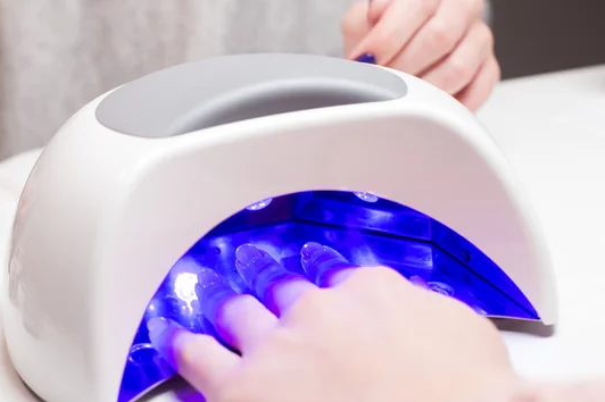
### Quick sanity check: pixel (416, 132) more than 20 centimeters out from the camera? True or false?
True

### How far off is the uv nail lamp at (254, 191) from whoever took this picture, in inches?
17 inches.

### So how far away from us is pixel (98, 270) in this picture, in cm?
About 41 centimeters from the camera.

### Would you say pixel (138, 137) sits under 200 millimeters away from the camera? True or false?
False

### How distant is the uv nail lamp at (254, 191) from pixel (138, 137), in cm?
About 5 centimeters.

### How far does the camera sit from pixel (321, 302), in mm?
That's 430 millimeters.

